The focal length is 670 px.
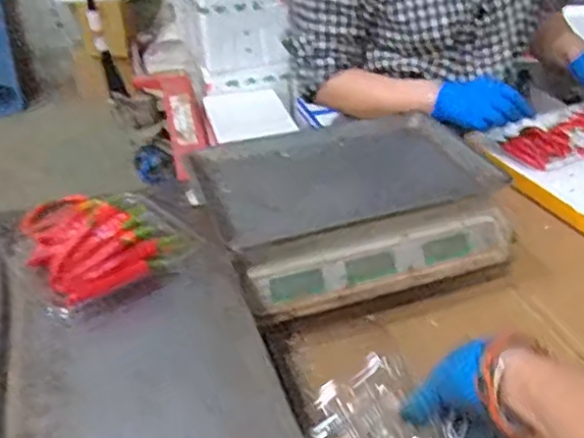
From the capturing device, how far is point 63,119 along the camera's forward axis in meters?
2.696

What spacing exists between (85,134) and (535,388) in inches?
98.74

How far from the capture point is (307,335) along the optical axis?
703mm

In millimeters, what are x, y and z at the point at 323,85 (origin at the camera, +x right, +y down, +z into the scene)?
(51, -215, 1068)

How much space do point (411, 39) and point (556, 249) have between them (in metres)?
0.386

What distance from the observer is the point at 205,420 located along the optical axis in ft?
1.420

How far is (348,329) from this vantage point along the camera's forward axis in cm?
70.0

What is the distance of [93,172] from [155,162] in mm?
270

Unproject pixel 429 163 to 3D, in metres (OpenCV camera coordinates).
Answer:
(0.166, -0.067, 0.795)

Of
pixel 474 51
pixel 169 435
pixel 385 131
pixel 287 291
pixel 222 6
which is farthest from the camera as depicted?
pixel 222 6

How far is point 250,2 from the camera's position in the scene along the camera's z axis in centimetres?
250.3

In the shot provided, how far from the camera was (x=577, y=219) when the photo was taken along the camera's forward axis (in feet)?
2.718

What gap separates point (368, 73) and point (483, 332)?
512 mm

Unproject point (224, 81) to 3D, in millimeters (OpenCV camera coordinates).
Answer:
(-257, -529, 2602)

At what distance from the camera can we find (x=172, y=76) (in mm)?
2546

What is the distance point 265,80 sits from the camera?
2.608m

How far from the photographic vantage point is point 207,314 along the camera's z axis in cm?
50.3

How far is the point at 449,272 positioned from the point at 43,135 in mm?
2379

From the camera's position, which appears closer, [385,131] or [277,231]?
[277,231]

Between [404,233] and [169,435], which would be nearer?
[169,435]

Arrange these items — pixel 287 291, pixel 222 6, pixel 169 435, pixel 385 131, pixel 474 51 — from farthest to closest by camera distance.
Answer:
pixel 222 6
pixel 474 51
pixel 385 131
pixel 287 291
pixel 169 435

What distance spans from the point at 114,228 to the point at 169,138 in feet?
6.881

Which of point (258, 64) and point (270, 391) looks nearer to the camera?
point (270, 391)
